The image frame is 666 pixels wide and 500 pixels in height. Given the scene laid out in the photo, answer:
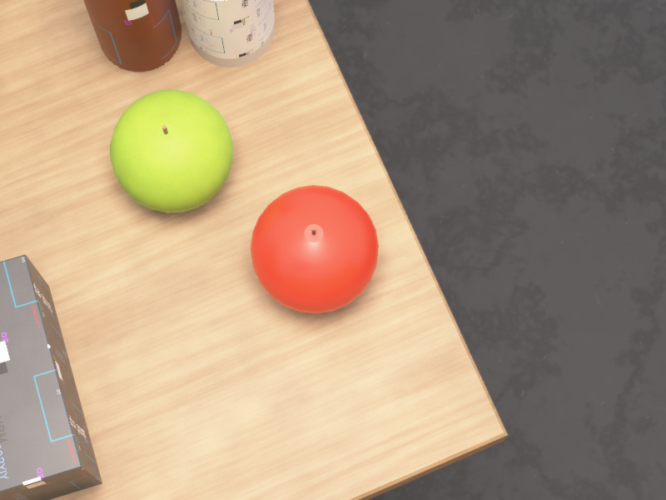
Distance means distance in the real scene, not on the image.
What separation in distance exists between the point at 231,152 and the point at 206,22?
79 mm

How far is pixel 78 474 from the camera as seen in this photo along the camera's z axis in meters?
0.869

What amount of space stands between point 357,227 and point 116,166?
0.490ft

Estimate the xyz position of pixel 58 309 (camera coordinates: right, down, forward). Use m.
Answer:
(-0.168, 0.036, 0.952)

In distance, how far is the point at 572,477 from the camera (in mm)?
1677

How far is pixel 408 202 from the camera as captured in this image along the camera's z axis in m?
1.758

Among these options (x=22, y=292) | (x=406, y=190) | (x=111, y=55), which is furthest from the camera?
(x=406, y=190)

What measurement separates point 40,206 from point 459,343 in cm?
27.3

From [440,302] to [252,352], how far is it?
0.119m

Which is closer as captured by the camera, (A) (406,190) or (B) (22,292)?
(B) (22,292)

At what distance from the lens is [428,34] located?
5.942 ft

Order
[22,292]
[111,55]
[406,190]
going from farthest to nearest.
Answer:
[406,190] > [111,55] > [22,292]

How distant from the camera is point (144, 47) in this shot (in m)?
0.952

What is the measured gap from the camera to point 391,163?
1770mm

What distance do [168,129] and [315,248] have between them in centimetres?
11.3

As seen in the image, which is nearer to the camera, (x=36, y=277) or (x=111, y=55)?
(x=36, y=277)

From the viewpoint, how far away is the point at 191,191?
3.017 ft

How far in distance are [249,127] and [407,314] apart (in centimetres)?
15.5

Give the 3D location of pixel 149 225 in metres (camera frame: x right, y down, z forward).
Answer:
(-0.114, -0.015, 0.966)

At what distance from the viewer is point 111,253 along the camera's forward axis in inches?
37.86

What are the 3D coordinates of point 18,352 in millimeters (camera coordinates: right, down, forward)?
(-175, 57, 866)

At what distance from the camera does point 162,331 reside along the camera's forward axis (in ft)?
3.113

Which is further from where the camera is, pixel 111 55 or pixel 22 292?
pixel 111 55
